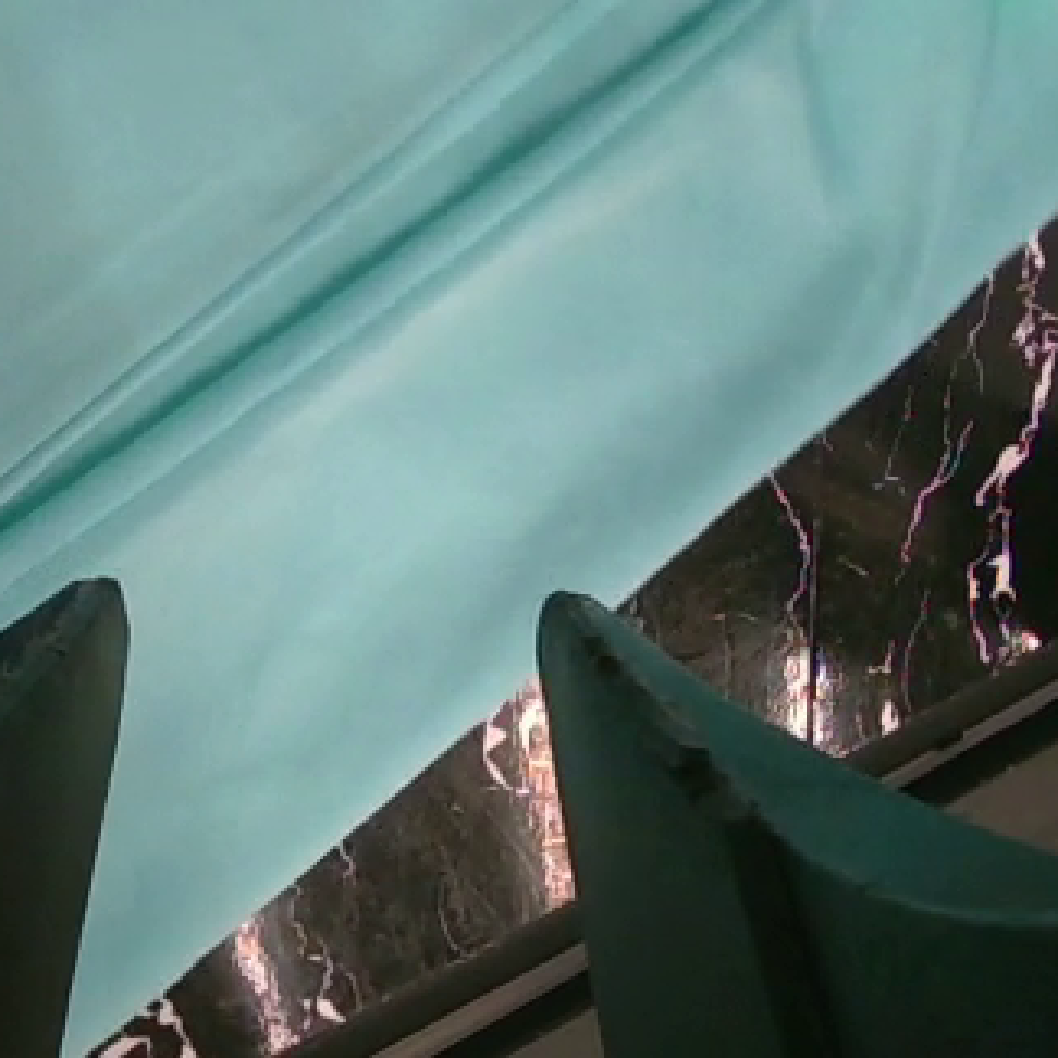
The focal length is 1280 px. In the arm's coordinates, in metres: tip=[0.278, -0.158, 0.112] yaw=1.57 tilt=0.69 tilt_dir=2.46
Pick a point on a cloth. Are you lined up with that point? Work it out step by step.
Cloth: at (282, 145)
Where the gripper would land if lowered vertically: (81, 380)
Error right in the image ≈ 0.040 m
Error up in the image ≈ 0.040 m
Image right, in the arm's axes = (cos(yaw), sin(yaw)) = (cos(1.57), sin(1.57)) = (0.001, 1.000)
Image up, in the arm's axes = (-sin(yaw), cos(yaw)) = (-1.000, 0.001)
Move = error right × image right + error up × image up = 0.040 × (0.001, 1.000) + 0.040 × (-1.000, 0.001) = (-0.040, 0.040) m
New position = tip + move = (0.278, -0.158) + (-0.040, 0.040) = (0.238, -0.118) m
Distance to move = √((-0.040)² + 0.040²) = 0.057 m
Lined up (within 0.02 m)? 0.057 ≥ 0.02, so no
